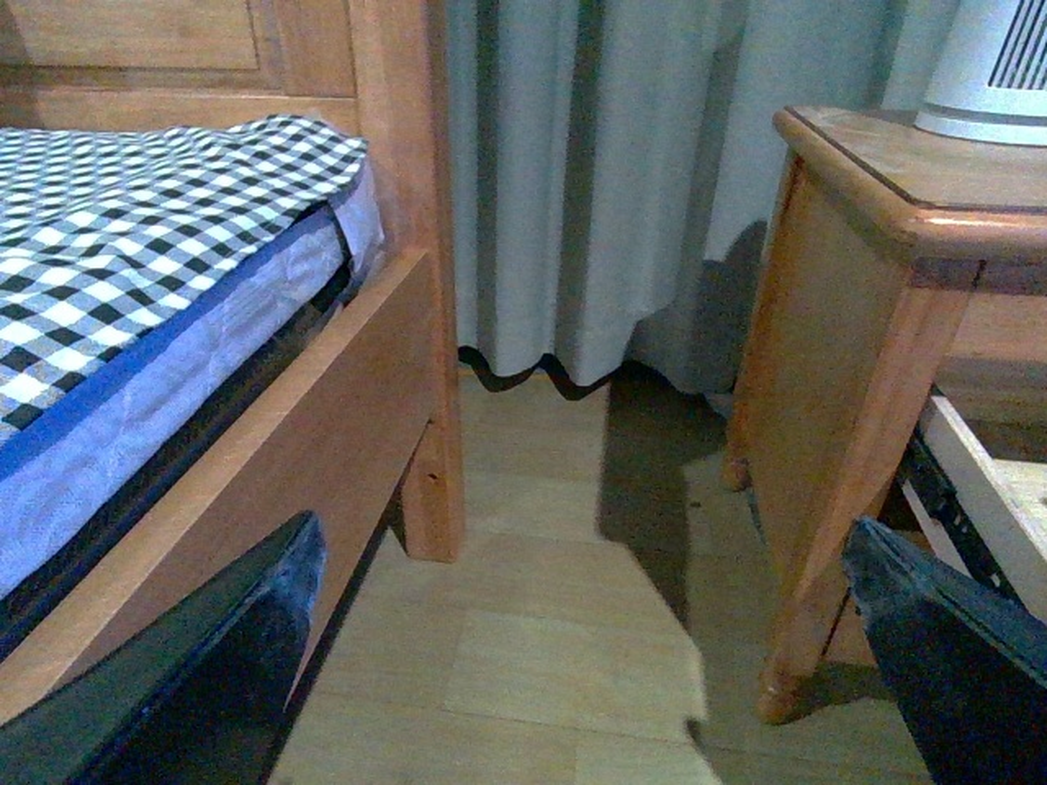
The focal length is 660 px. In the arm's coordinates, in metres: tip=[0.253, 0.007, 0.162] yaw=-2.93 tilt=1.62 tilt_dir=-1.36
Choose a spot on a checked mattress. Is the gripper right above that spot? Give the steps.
Checked mattress: pixel (146, 246)
Where the gripper would land: below the picture
Gap right in the picture ≈ -0.181 m
Gap up in the picture ≈ 0.214 m
Picture right, in the arm's axes = (cos(yaw), sin(yaw)) = (cos(-2.93), sin(-2.93)) = (-0.978, -0.210)
Picture up, in the arm's axes = (-sin(yaw), cos(yaw)) = (0.210, -0.978)
Move = gap right × picture right + gap up × picture up = -0.181 × (-0.978, -0.210) + 0.214 × (0.210, -0.978) = (0.222, -0.171) m
Goal = tip + move = (0.253, 0.007) + (0.222, -0.171) = (0.475, -0.164) m
Distance to move = √(0.222² + (-0.171)²) = 0.280 m
Lined up (within 0.02 m)? 0.280 ≥ 0.02, so no
